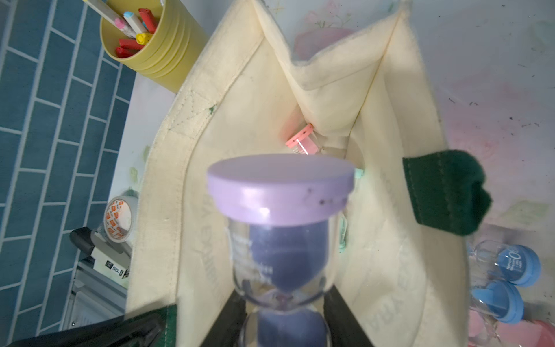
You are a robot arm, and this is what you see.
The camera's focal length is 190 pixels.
Input: closer to camera: point x=500, y=188 or point x=311, y=331?
Output: point x=311, y=331
Input: I need to know which is nearer the camera, point x=157, y=36 or point x=228, y=88.
Output: point x=228, y=88
Input: Measure point x=157, y=36 to point x=95, y=171, straight line. In centimeters, please.
Output: 40.0 centimetres
Input: In three-dimensional space, how far apart are point x=454, y=248 and point x=114, y=42 (centimeters)?
Output: 44.0 centimetres
